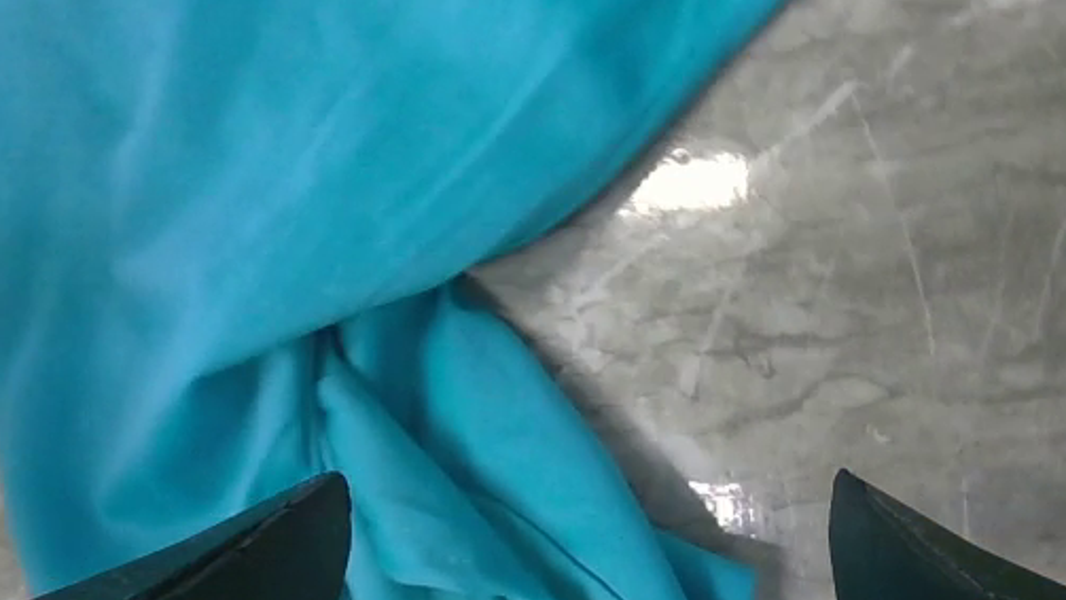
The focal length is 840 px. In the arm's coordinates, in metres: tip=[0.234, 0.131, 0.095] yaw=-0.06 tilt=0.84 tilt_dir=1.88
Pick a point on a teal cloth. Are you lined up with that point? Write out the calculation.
Teal cloth: pixel (246, 117)
Going straight down, the gripper lands at: (715, 431)
Offset right in the picture ≈ -0.153 m
Offset up in the picture ≈ 0.095 m
Picture right, in the arm's axes = (cos(yaw), sin(yaw)) = (cos(-0.06), sin(-0.06)) = (0.998, -0.060)
Picture up, in the arm's axes = (-sin(yaw), cos(yaw)) = (0.060, 0.998)
Move = offset right × picture right + offset up × picture up = -0.153 × (0.998, -0.060) + 0.095 × (0.060, 0.998) = (-0.147, 0.104) m
Target = tip + move = (0.234, 0.131) + (-0.147, 0.104) = (0.087, 0.235) m
Distance to move = √((-0.147)² + 0.104²) = 0.180 m
Lined up (within 0.02 m)? 0.180 ≥ 0.02, so no
